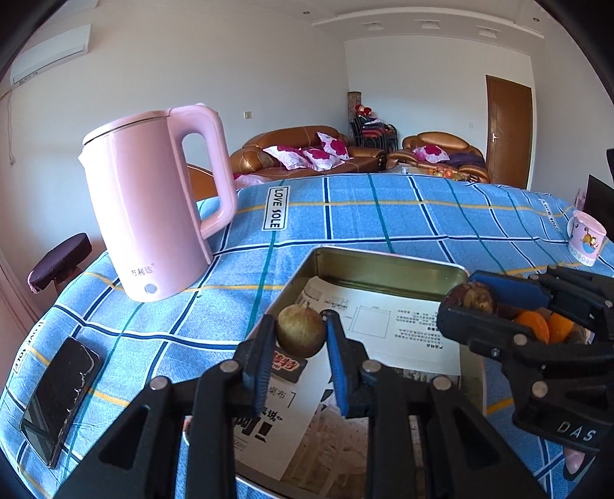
Question: How far is point (352, 135) from where the picture was taken (cm)? Don't use digits.
Answer: three hundred seventy-six centimetres

Question: How far does the camera sit from point (350, 323) (cm)? Don't use digits.
Answer: twenty centimetres

Question: Camera distance of point (306, 271) (cm)? Don't use digits.
Answer: twenty-two centimetres

Question: Depth check: is point (151, 271) in front of point (283, 113) from the camera's point of view? True or false?
Answer: true

